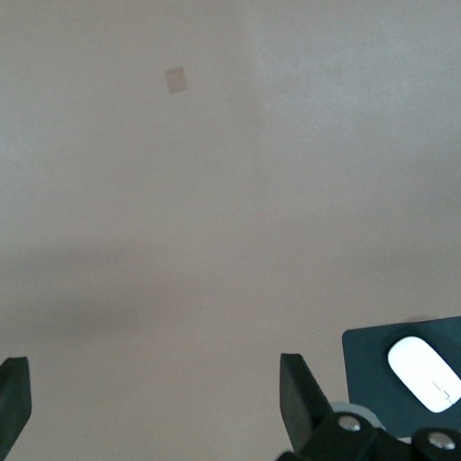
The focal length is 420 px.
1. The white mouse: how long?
10.8cm
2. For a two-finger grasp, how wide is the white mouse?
5.6cm
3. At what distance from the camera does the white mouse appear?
53.7cm
